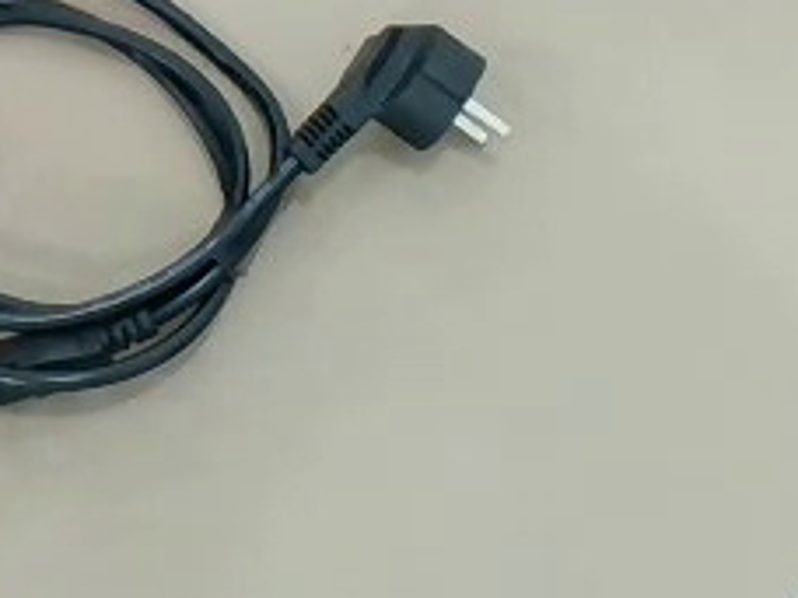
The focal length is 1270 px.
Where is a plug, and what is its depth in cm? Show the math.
Pixel: (411, 78)
Opposite edges: (385, 34), (400, 138)
Apparent size = sqrt((400 - 385)^2 + (138 - 34)^2) = 105 px
Physical size ≈ 3.5 cm
Distance from the camera = focal length * physical size / apparent size = 1270 * 3.5 / 105 = 42.3 cm
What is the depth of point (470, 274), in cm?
40.5
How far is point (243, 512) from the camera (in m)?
0.386
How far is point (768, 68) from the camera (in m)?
0.423
